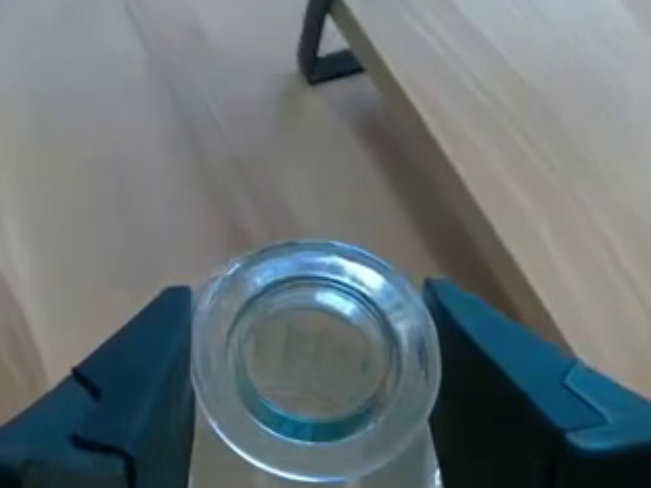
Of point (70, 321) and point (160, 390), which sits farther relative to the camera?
point (70, 321)

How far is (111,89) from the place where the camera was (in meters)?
0.233

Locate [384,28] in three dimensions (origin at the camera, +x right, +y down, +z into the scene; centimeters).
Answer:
(1.7, -6.5, 20.6)

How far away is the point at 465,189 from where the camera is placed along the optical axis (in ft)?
0.610

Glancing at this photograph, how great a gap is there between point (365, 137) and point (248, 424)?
16.2 centimetres

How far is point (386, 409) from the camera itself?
0.317 ft

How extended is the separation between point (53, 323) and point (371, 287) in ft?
0.414

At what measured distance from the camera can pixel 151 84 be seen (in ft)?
0.777

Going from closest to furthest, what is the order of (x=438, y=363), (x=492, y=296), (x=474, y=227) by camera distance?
(x=438, y=363) → (x=474, y=227) → (x=492, y=296)

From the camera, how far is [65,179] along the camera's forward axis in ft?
0.701

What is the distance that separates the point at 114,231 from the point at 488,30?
0.432 ft

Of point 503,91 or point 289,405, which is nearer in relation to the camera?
point 289,405

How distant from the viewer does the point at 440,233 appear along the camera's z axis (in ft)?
0.754

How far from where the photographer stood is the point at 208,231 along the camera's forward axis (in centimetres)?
21.5

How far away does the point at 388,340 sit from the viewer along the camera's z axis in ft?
0.324

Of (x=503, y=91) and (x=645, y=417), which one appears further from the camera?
(x=503, y=91)

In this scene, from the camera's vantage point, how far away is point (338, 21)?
0.215m

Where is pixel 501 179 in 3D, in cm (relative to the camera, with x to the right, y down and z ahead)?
(4.6, -1.8, 18.8)

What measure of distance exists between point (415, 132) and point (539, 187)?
36 millimetres

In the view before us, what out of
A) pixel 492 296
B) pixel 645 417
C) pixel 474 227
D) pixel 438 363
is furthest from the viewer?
pixel 492 296

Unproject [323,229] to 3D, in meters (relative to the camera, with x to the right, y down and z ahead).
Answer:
(-0.001, -0.005, 0.222)

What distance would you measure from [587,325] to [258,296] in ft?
0.338
